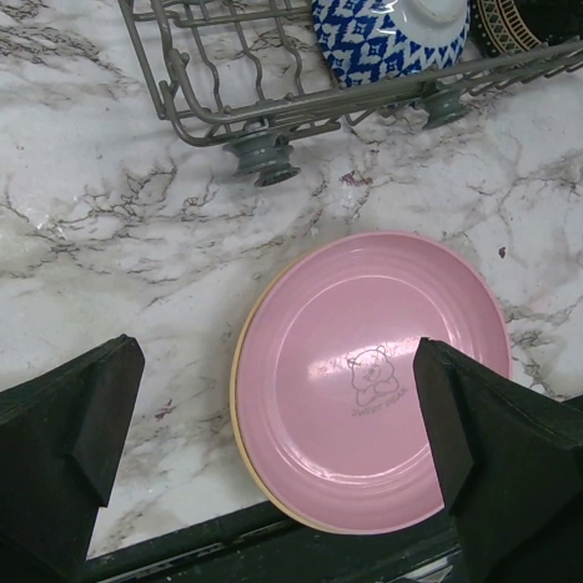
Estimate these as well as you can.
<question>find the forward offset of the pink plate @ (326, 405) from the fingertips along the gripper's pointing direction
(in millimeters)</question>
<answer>Around 71 millimeters forward.</answer>
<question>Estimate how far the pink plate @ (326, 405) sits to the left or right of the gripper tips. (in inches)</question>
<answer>My estimate is 1.0 inches right.</answer>
